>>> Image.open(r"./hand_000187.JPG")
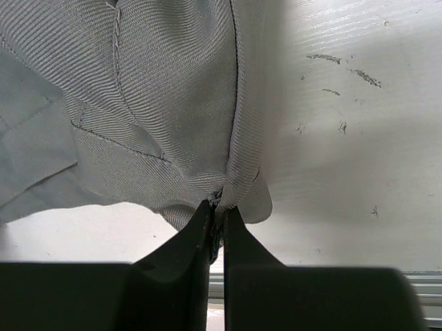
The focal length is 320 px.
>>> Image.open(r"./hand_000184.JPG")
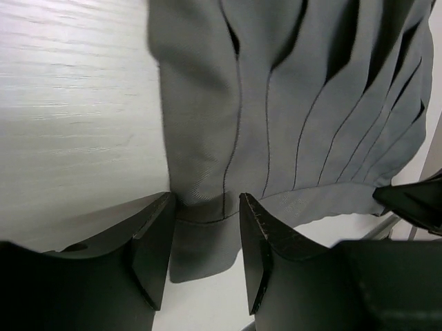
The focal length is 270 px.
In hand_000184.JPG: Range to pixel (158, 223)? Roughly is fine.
0.11m

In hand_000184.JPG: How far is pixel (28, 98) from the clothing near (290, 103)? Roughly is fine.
0.15m

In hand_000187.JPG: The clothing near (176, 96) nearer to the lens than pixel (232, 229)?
no

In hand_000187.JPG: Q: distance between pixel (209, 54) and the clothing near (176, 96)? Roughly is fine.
0.02m

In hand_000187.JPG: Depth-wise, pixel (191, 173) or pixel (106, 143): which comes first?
pixel (191, 173)

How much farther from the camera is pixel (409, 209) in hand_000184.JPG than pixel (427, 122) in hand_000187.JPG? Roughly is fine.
0.20m

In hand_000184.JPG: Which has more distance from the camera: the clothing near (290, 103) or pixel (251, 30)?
the clothing near (290, 103)

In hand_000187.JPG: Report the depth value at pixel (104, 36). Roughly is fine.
0.13m

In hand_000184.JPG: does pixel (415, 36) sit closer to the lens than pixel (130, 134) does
no

